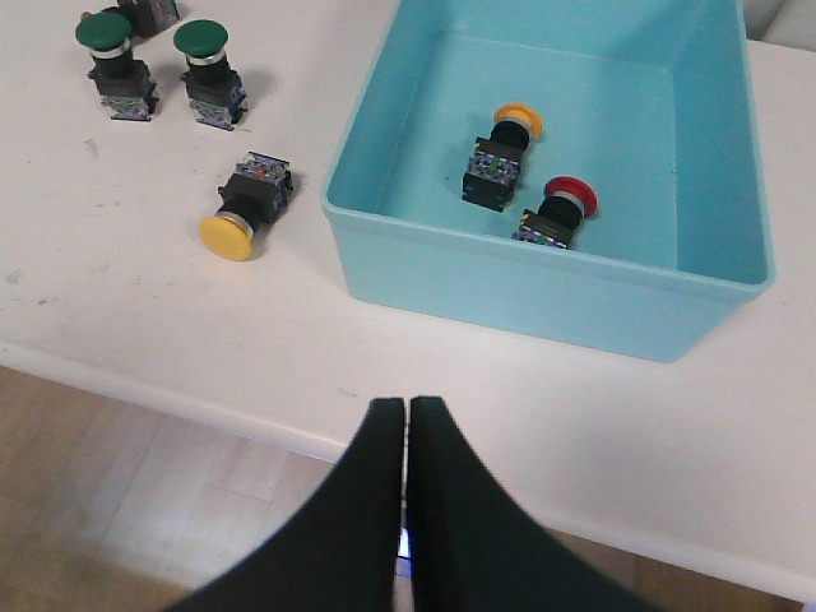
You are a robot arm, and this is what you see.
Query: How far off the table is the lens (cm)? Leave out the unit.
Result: 36.2
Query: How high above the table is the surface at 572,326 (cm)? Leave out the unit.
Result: 2.6
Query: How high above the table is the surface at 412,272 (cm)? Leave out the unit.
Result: 5.1
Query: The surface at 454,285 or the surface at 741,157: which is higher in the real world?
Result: surface at 741,157
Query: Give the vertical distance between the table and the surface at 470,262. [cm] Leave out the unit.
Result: 7.6
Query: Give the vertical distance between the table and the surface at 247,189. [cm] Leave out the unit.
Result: 2.7
